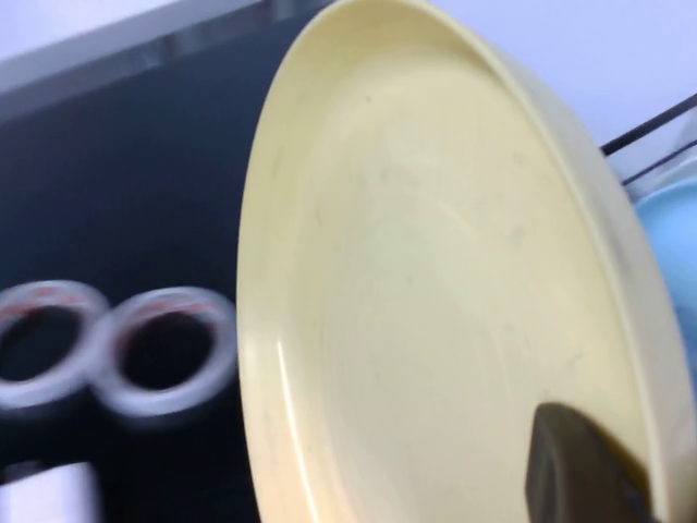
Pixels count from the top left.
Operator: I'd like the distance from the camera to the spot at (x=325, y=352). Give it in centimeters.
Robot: ~22 cm.
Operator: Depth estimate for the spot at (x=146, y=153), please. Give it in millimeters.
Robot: ~560 mm.
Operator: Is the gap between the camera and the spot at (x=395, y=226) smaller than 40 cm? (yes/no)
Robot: Yes.
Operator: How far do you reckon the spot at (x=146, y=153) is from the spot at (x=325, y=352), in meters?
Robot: ~0.40 m.
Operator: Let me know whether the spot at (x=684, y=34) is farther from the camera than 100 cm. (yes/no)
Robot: No.
